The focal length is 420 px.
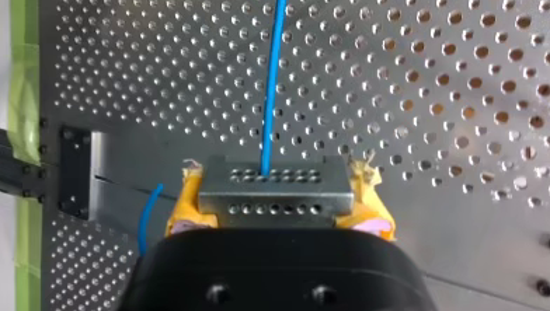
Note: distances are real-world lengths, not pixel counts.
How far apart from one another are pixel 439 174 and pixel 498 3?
0.12m

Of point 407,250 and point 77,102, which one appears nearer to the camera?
point 407,250

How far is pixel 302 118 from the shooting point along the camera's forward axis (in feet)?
1.11

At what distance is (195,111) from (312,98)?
0.11m

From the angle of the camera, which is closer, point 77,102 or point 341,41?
point 341,41

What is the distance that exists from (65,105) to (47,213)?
13.5 centimetres

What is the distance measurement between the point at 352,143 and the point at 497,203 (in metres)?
0.10

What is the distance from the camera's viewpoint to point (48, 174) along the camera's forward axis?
48.6cm

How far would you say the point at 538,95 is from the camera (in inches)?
10.34

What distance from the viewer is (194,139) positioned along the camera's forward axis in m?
0.39

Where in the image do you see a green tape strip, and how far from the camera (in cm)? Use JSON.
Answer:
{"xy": [23, 93], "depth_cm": 48.5}

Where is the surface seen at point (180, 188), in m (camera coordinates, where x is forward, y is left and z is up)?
(0.401, 0.091, -0.032)

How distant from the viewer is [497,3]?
26.7 cm

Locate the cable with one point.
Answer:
(272, 86)

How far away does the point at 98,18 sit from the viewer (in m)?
0.42

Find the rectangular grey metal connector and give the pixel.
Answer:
(274,188)

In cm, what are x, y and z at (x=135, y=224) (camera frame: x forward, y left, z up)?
(43.3, 14.4, -7.2)

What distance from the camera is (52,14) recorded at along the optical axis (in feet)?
1.48

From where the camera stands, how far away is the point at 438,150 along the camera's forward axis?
11.51 inches
